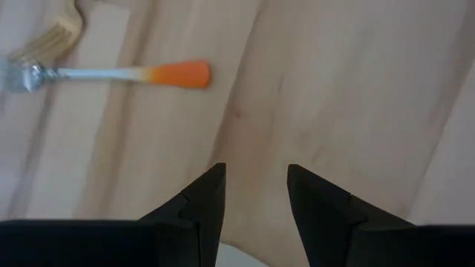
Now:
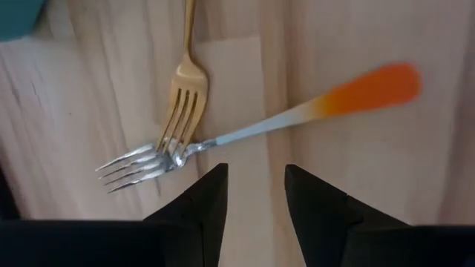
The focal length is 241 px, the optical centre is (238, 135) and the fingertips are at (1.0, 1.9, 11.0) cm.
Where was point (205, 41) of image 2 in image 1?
[93, 0]
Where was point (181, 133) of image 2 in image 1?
[41, 55]
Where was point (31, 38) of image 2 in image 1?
out of view
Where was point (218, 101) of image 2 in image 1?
[85, 45]
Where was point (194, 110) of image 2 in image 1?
[62, 42]
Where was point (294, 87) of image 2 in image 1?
[141, 54]
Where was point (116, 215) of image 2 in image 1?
out of view
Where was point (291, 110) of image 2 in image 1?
[133, 68]
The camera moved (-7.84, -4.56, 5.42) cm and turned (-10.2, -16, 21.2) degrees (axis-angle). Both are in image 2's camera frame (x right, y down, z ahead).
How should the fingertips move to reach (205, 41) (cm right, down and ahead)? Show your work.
Same point in image 1: (93, 0)
Lens distortion: small
Corrected for the turn = (93, 0) rotated by (10.2, 16, -21.2) degrees = (121, 13)
Parallax in x = 121 − 205 = -84 px
Pixels from centre = 121 − 238 = -117 px
Depth = (focal length × move right − pixels from centre × move ahead) / parallax = (241 × (-7.84) − (-117) × 5.42) / (-84) = (-1889.44 − (-634.14)) / (-84) = -1255.3 / (-84) = 14.9 cm
Right of the camera = (x − centre x) × depth / focal length = (205 − 238) × 14.9 / 241 = -2.0 cm
Down from the camera = (y − centre y) × depth / focal length = (41 − 135) × 14.9 / 241 = -5.8 cm
Offset = (right, down, depth) − fingertips = (-2.0, -5.8, 14.9) − (1.0, 1.9, 11.0) = (-3.0, -7.7, 3.9) cm
Between the fingers? no
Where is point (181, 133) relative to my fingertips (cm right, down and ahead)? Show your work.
Same point in image 1: (41, 55)
Lens distortion: small
Corrected for the turn = (41, 55) rotated by (10.2, 16, -21.2) degrees = (108, 82)
Parallax in x = 108 − 181 = -73 px
Pixels from centre = 108 − 238 = -130 px
Depth = (focal length × move right − pixels from centre × move ahead) / parallax = (241 × (-7.84) − (-130) × 5.42) / (-73) = (-1889.44 − (-704.6)) / (-73) = -1184.84 / (-73) = 16.2 cm
Right of the camera = (x − centre x) × depth / focal length = (181 − 238) × 16.2 / 241 = -3.8 cm
Down from the camera = (y − centre y) × depth / focal length = (133 − 135) × 16.2 / 241 = -0.1 cm
Offset = (right, down, depth) − fingertips = (-3.8, -0.1, 16.2) − (1.0, 1.9, 11.0) = (-4.8, -2.0, 5.2) cm
Between the fingers? no
